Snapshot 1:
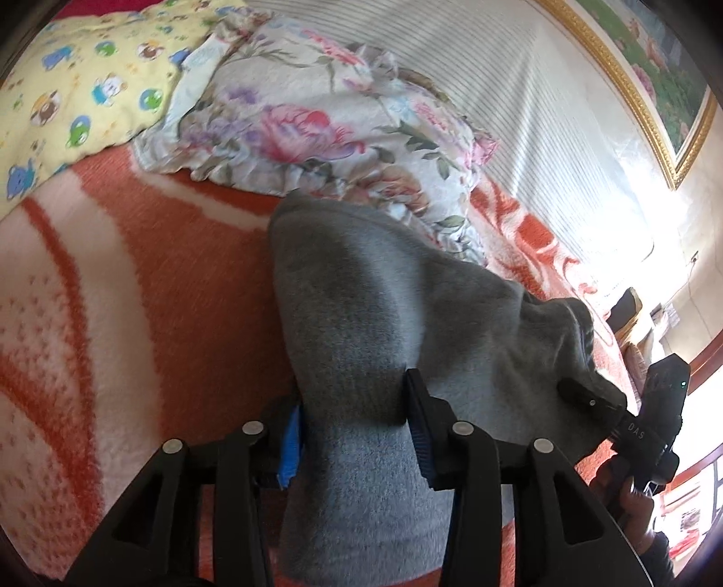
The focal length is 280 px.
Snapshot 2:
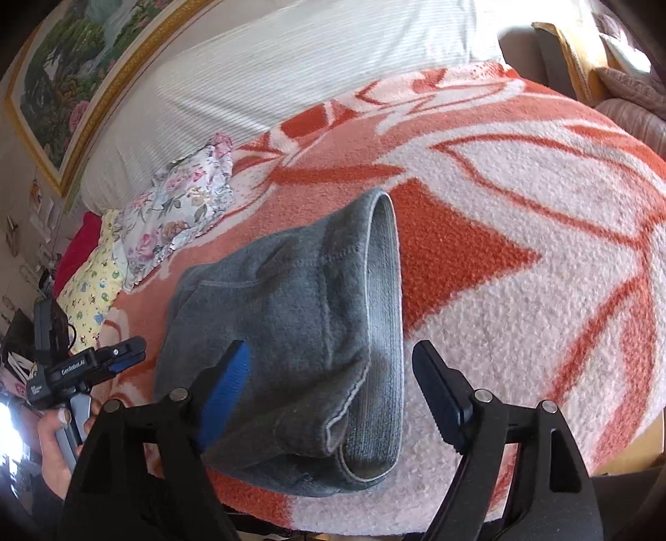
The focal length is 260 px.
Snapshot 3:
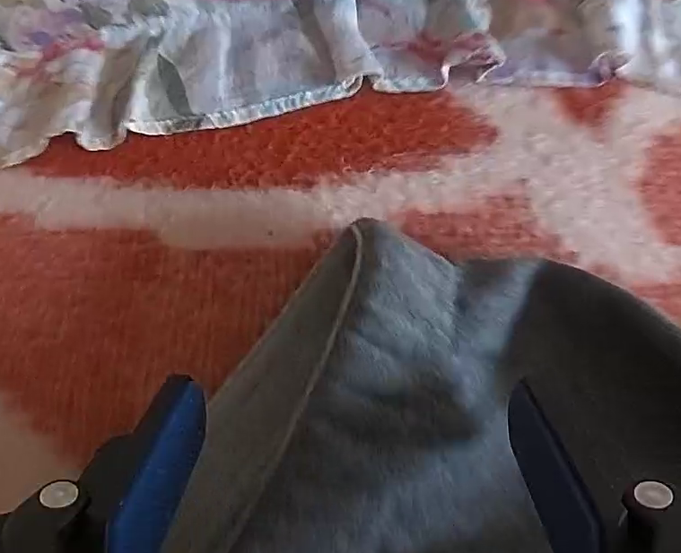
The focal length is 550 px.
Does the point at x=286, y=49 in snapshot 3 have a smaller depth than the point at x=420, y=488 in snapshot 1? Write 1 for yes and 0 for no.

0

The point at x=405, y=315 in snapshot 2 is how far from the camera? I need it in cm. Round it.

around 17 centimetres

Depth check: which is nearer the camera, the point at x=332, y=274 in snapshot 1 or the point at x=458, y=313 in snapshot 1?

the point at x=332, y=274 in snapshot 1

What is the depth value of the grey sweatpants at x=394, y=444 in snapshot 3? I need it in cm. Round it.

around 13 centimetres

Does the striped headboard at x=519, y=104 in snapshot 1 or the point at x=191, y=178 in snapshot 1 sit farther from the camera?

the striped headboard at x=519, y=104 in snapshot 1

